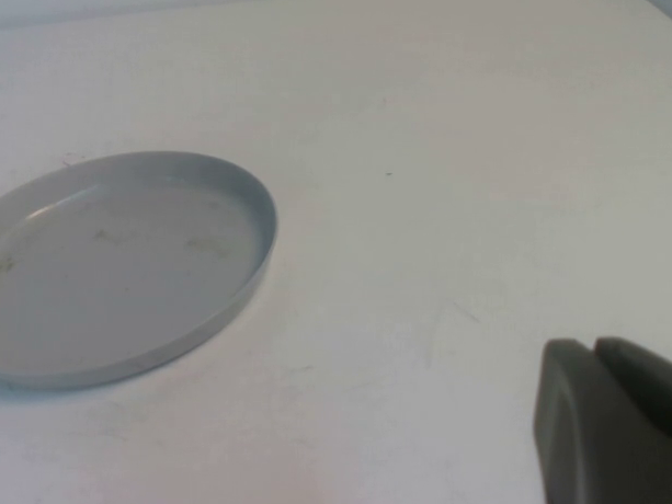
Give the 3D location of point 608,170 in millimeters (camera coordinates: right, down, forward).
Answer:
(173, -52, 424)

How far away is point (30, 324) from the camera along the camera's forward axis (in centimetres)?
34.4

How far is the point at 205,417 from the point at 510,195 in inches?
8.99

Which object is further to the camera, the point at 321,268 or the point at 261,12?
the point at 261,12

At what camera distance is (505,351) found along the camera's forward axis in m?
0.31

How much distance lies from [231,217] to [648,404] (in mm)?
332

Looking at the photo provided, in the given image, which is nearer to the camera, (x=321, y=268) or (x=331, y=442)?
(x=331, y=442)

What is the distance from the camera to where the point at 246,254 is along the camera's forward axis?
375 mm

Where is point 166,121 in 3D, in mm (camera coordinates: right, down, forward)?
(-129, -99, 510)

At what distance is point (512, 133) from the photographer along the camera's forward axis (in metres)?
0.47

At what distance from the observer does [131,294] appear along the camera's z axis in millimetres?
357

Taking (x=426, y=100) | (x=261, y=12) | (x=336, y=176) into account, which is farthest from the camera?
(x=261, y=12)

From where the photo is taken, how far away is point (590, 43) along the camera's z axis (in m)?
0.57

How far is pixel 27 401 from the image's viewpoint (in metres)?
0.31

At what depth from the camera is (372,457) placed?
0.898 ft

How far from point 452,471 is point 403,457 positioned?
2.0cm

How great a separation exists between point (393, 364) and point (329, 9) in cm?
46.6

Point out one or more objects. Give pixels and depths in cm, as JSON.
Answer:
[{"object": "grey-blue plate", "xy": [111, 264], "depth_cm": 37.7}]
